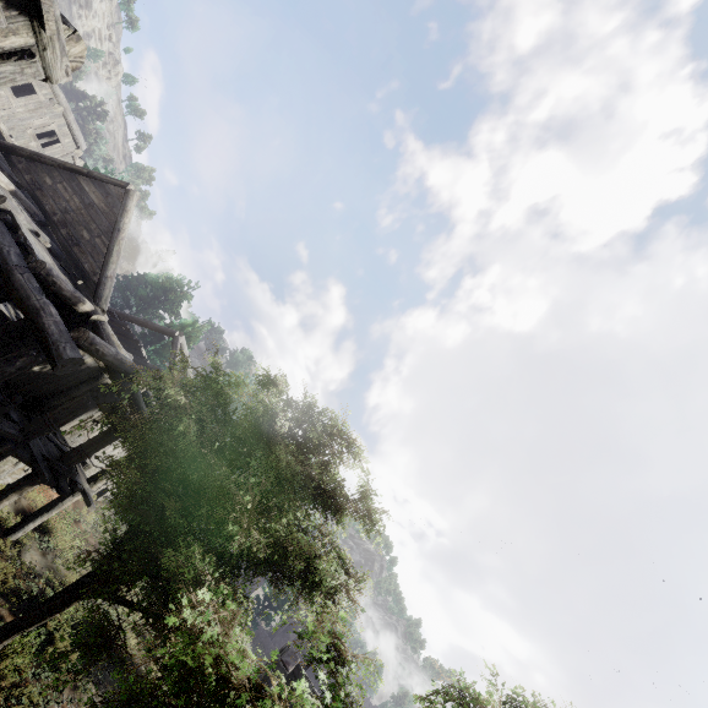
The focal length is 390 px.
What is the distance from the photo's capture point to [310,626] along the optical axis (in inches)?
140

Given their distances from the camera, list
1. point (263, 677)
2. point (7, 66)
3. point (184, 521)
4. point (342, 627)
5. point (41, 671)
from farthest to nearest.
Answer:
point (263, 677) > point (41, 671) > point (184, 521) > point (7, 66) > point (342, 627)

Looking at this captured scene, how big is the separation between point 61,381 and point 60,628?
22.8 ft

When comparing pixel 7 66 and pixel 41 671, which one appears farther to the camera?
pixel 41 671

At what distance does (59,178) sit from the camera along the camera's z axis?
44.4 feet

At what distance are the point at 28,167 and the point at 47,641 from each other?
1496cm

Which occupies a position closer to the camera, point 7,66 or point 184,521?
point 7,66

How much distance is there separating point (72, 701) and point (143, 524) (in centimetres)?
676

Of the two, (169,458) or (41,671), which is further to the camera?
(41,671)

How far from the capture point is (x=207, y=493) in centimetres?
737

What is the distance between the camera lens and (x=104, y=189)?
44.8 ft

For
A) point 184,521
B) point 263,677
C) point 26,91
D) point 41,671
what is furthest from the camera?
point 26,91

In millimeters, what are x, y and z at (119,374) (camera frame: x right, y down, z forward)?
(-6487, 581, 10386)

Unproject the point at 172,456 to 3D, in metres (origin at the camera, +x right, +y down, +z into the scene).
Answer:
(-3.66, 2.04, 7.50)

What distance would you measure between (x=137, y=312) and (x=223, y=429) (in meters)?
33.2

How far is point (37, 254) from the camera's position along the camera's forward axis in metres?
9.42

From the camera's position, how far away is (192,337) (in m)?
31.7

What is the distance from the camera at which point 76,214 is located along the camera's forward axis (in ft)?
42.2

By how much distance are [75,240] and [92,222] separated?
0.92m

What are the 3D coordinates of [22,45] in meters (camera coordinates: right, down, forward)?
(-4.07, -3.72, 4.75)

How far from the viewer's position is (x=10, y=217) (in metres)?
9.66

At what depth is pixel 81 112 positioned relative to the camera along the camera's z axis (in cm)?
6178

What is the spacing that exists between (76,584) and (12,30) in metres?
10.4
